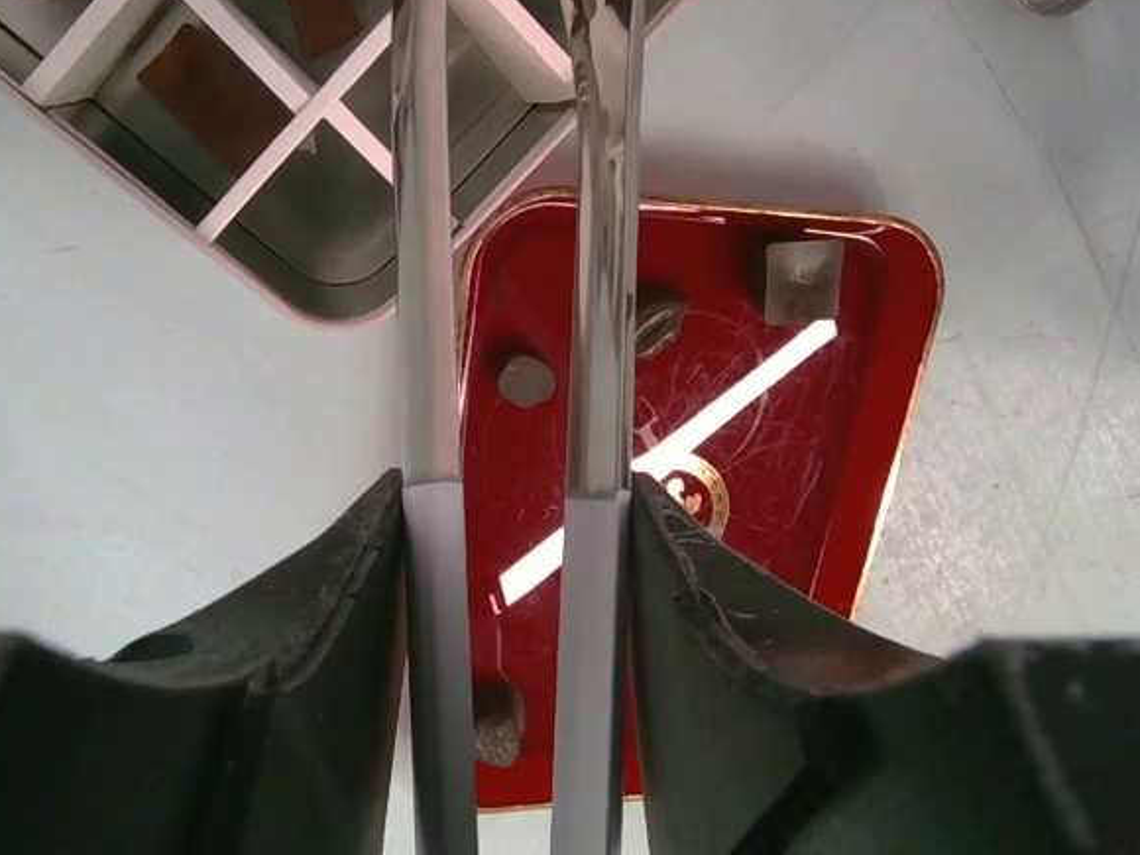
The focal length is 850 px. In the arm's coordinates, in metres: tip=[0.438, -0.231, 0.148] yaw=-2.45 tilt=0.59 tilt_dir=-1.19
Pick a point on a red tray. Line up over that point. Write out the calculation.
Red tray: at (855, 423)
Spot straight below the gripper: (518, 485)
Error right in the picture ~ 0.157 m
Error up in the picture ~ -0.052 m (measured parallel to the ground, though from here the point appears above the landing spot)
Picture right, in the arm's axes = (cos(yaw), sin(yaw)) = (cos(-2.45), sin(-2.45)) = (-0.770, -0.638)
Picture up, in the arm's axes = (-sin(yaw), cos(yaw)) = (0.638, -0.770)
Move = error right * picture right + error up * picture up = 0.157 * (-0.770, -0.638) + (-0.052) * (0.638, -0.770) = (-0.154, -0.060) m
Goal = tip + move = (0.438, -0.231) + (-0.154, -0.060) = (0.284, -0.291) m
Distance to move = sqrt((-0.154)**2 + (-0.060)**2) = 0.165 m
Lined up before the move (within 0.02 m)? 0.165 >= 0.02, so no
